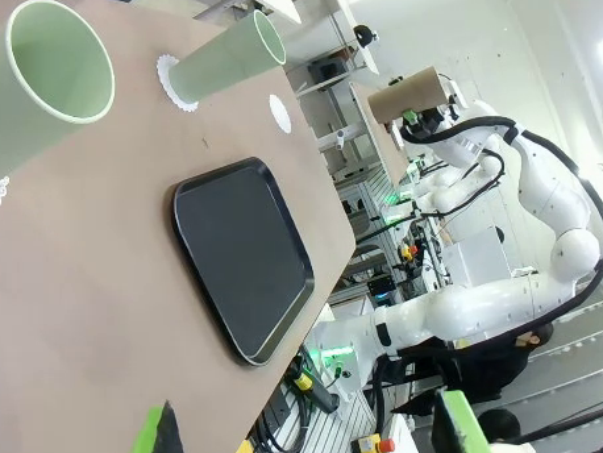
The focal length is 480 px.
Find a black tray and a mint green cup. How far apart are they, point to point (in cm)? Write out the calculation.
Black tray: pixel (231, 217), depth ≈ 67.8 cm
Mint green cup: pixel (37, 53), depth ≈ 25.5 cm
Difference in the image plane ≈ 10.1 cm
Depth difference = 67.8 - 25.5 = 42.3 cm
Distance = √(difference in the image plane² + depth difference²) = √(10.1² + 42.3²) = 43.5 cm
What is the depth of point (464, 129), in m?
1.041
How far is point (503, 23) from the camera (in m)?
4.217
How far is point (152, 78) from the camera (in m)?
0.599
